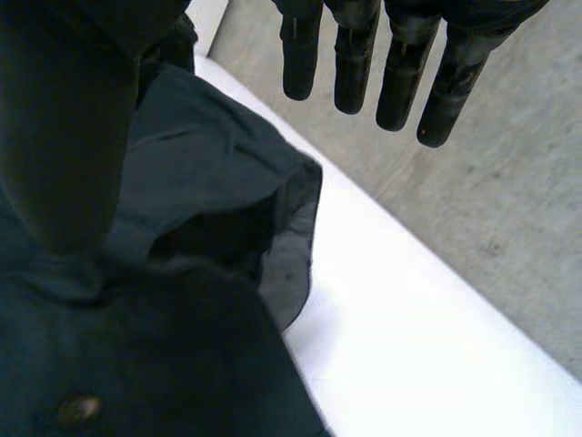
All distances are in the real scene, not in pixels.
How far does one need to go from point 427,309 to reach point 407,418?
0.642 feet

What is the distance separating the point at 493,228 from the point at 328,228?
289mm

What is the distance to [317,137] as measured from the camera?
761 mm

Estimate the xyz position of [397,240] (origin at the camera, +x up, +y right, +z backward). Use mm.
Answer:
(-42, 185, -602)

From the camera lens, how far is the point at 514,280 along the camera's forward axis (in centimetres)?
57.6

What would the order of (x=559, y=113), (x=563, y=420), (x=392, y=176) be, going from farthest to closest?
(x=392, y=176)
(x=559, y=113)
(x=563, y=420)

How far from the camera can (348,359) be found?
1.063 feet

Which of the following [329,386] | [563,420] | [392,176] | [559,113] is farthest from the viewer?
[392,176]

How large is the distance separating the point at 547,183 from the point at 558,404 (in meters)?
0.304

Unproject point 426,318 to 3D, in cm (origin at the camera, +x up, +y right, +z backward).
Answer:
(-13.0, 17.6, -45.2)

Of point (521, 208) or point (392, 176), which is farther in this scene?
point (392, 176)

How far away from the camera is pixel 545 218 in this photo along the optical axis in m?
0.541

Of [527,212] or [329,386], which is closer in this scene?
[329,386]

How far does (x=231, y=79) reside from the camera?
0.856 metres

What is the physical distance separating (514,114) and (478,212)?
0.530 feet

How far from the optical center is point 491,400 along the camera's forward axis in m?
0.386

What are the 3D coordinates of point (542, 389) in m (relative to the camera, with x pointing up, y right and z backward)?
(-0.227, 0.333, -0.464)

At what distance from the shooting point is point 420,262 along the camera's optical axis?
0.582 metres

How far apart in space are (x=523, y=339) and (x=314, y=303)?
410 millimetres

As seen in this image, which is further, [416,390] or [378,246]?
[378,246]

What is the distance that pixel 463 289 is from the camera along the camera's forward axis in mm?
588

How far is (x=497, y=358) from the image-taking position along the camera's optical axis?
1.537ft

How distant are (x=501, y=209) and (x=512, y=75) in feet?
0.683
